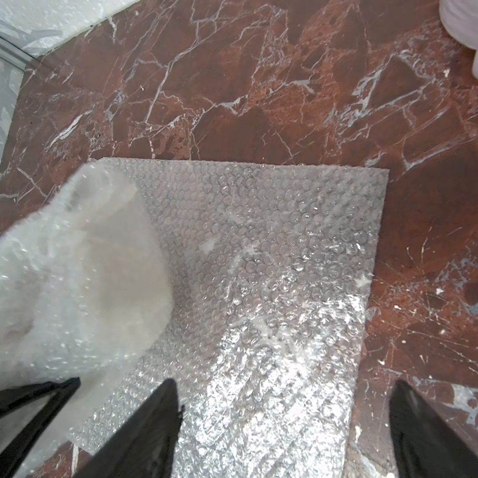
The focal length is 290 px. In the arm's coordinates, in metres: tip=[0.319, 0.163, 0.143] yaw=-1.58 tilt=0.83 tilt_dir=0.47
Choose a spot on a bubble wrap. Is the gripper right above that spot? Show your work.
Bubble wrap: at (269, 234)
Going straight down, the gripper lands at: (365, 347)
Error right in the image ≈ -0.080 m
Error up in the image ≈ 0.086 m
Image right, in the arm's axes = (cos(yaw), sin(yaw)) = (cos(-1.58), sin(-1.58)) = (-0.009, -1.000)
Image up, in the arm's axes = (-sin(yaw), cos(yaw)) = (1.000, -0.009)
Move = error right · image right + error up · image up = -0.080 · (-0.009, -1.000) + 0.086 · (1.000, -0.009) = (0.087, 0.079) m
New position = tip + move = (0.319, 0.163) + (0.087, 0.079) = (0.406, 0.242) m
Length of the move = √(0.087² + 0.079²) = 0.118 m
Lined up (within 0.02 m)? 0.118 ≥ 0.02, so no
